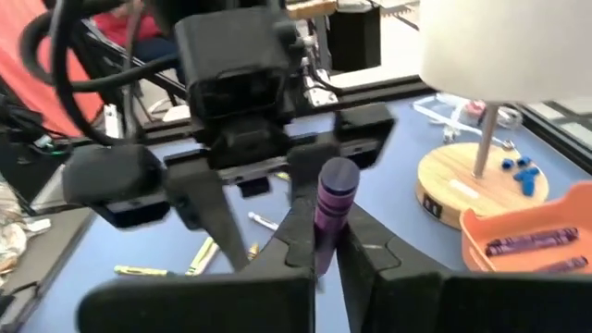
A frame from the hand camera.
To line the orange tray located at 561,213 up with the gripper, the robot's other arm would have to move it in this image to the left.
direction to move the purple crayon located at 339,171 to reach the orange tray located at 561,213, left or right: right
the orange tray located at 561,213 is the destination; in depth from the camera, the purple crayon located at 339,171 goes farther
